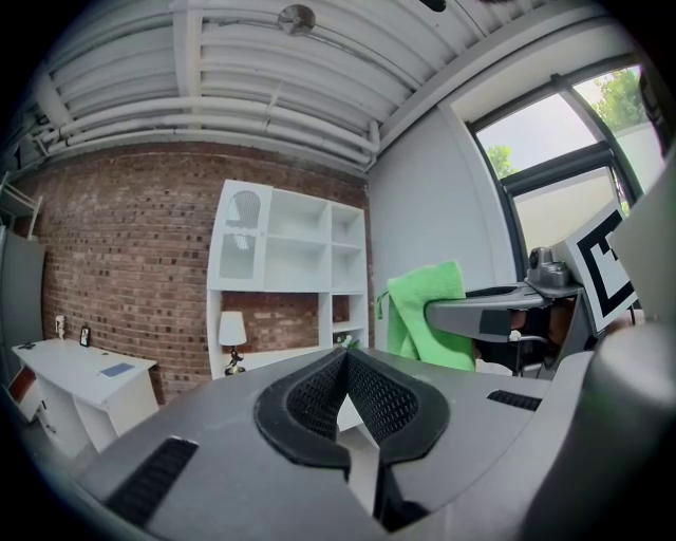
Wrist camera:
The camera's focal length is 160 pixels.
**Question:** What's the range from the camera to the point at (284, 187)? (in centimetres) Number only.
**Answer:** 127.6

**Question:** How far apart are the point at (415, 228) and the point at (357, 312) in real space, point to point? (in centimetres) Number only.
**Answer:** 79.8

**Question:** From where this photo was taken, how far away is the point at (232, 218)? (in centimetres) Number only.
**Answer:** 78.8

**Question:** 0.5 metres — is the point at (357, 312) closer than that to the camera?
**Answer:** no

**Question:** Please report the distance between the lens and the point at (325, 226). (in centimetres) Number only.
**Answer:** 112.0

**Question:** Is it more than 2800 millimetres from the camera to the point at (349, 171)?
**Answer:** no

